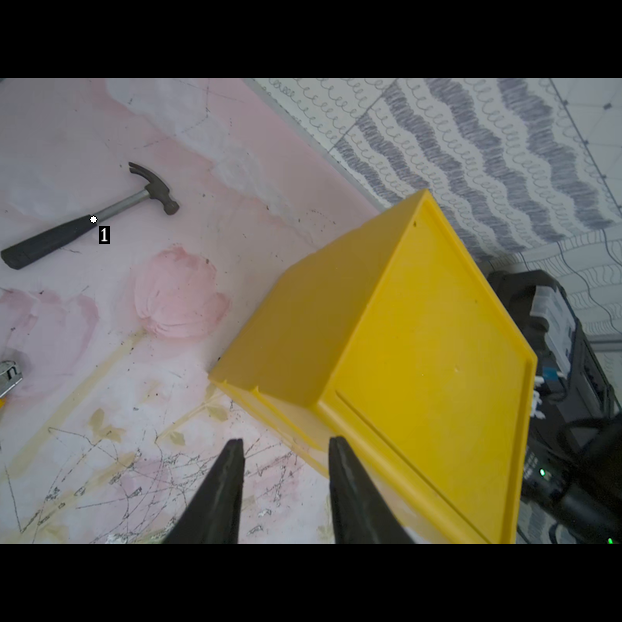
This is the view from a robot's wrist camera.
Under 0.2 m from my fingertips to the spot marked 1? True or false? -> false
